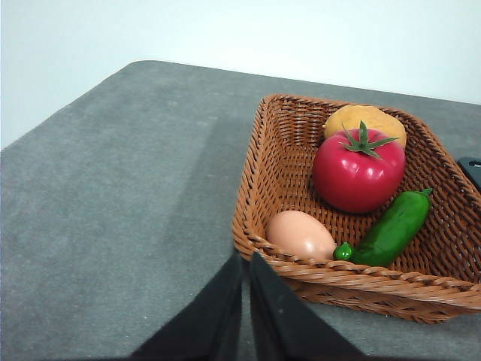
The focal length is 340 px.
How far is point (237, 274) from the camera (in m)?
0.104
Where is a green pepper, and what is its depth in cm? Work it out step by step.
Position in the image: (385, 241)
Edge pixels: (379, 219), (403, 247)
Apparent size = √((403 − 379)² + (247 − 219)²) = 37 px
Physical size ≈ 2.9 cm
Distance = focal length × physical size ÷ apparent size = 340 × 2.9 ÷ 37 = 26.6 cm
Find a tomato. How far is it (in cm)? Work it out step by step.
Position in the image: (356, 180)
Edge pixels: (318, 149), (396, 189)
Apparent size = √((396 − 318)² + (189 − 149)²) = 88 px
Physical size ≈ 7.7 cm
Distance = focal length × physical size ÷ apparent size = 340 × 7.7 ÷ 88 = 29.8 cm
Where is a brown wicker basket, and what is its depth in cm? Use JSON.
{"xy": [431, 285], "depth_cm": 19.9}
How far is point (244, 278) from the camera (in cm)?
25.0
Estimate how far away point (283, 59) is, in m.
0.693
